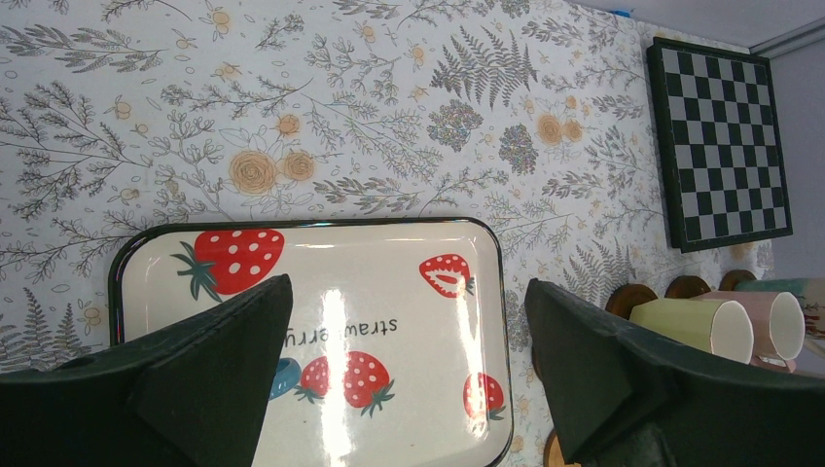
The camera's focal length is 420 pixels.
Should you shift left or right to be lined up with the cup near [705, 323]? right
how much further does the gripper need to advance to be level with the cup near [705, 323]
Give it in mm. 138
